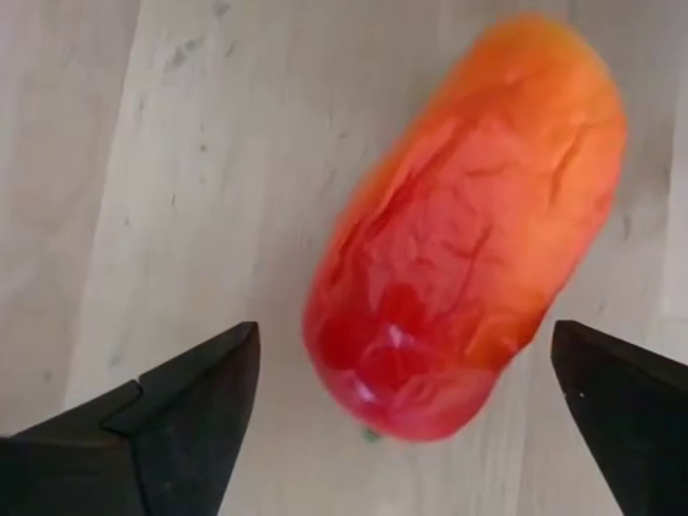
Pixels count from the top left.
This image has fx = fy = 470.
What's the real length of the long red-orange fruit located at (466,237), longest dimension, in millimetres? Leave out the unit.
102
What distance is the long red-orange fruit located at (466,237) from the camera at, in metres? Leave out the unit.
0.100
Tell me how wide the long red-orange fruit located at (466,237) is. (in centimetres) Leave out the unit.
5.1
